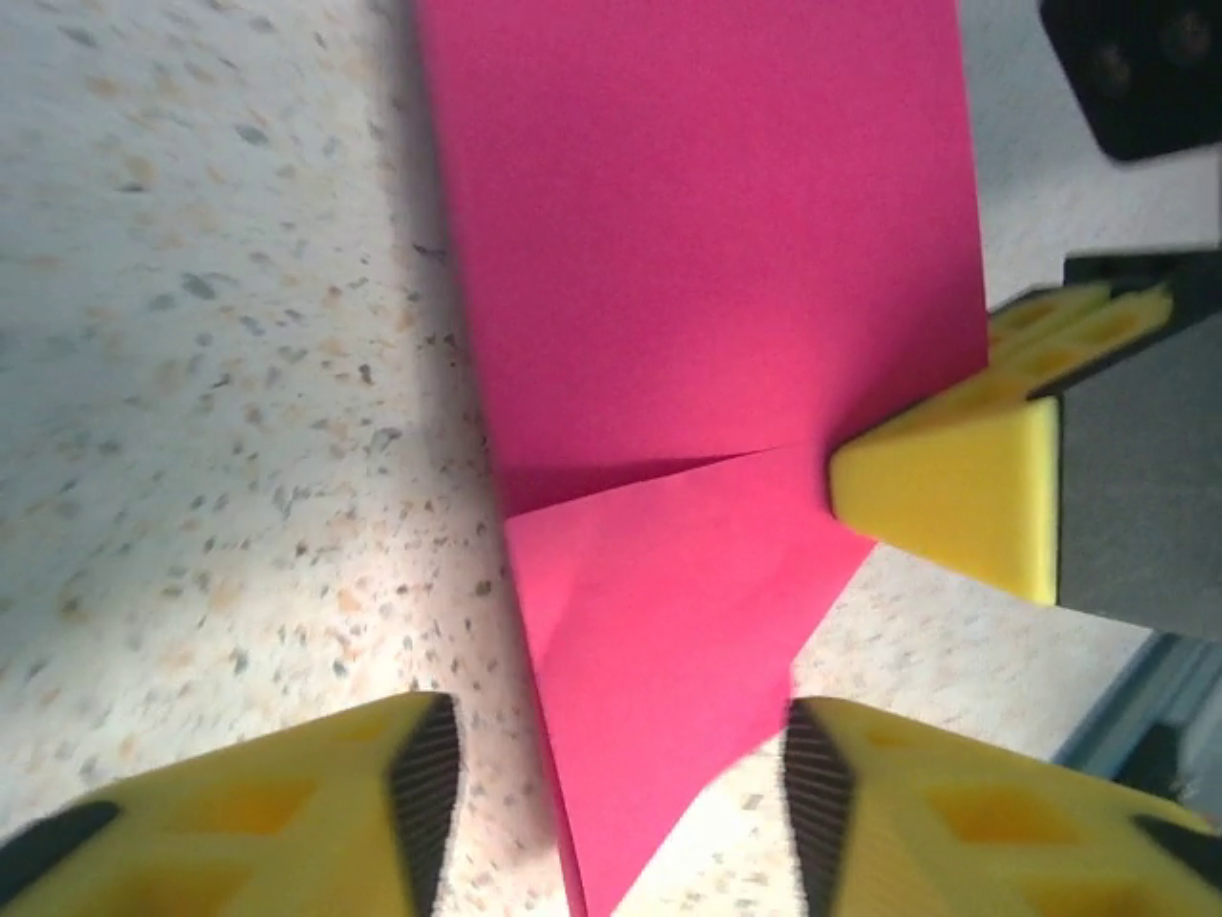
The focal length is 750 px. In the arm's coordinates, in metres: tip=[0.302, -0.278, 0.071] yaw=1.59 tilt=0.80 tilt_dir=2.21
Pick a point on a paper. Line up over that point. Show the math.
Paper: pixel (711, 199)
Spot straight below the gripper: (412, 626)
Offset right in the image: about 0.035 m
Offset up in the image: about 0.077 m
Image right, in the arm's axes = (cos(yaw), sin(yaw)) = (cos(1.59), sin(1.59)) = (-0.019, 1.000)
Image up, in the arm's axes = (-sin(yaw), cos(yaw)) = (-1.000, -0.019)
Move = offset right * image right + offset up * image up = 0.035 * (-0.019, 1.000) + 0.077 * (-1.000, -0.019) = (-0.078, 0.034) m
Goal = tip + move = (0.302, -0.278) + (-0.078, 0.034) = (0.224, -0.244) m
Length of the move = sqrt((-0.078)^2 + 0.034^2) = 0.085 m
Lined up to begin with (within 0.02 m)? 0.085 >= 0.02, so no
